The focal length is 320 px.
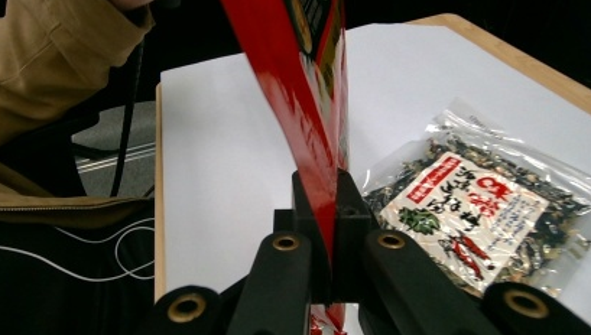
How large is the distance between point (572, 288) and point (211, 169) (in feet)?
1.149

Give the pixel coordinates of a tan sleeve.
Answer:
(57,61)

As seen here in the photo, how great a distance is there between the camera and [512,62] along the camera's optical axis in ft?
1.586

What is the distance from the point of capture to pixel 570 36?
4.214 ft

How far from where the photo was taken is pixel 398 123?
0.395 metres

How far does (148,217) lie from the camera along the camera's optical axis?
44.0 centimetres

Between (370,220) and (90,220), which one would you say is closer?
(370,220)

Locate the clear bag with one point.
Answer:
[476, 212]

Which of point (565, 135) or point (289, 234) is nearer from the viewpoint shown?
point (289, 234)

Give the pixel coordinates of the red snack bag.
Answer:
[304,88]

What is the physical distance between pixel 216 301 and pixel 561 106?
0.489 metres

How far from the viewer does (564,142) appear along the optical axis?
0.350m

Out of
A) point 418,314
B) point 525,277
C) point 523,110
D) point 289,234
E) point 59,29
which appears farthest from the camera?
point 523,110

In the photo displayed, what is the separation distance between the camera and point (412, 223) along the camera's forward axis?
0.912ft

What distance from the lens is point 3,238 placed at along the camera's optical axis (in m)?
0.313

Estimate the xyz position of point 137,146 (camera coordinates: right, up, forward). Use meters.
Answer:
(-0.724, 0.096, 1.430)

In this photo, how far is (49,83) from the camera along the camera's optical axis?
36.3 centimetres

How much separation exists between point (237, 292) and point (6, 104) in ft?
1.524

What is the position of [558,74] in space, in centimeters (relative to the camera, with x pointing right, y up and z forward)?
(38.4, 13.6, 46.1)

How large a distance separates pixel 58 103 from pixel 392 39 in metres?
0.511
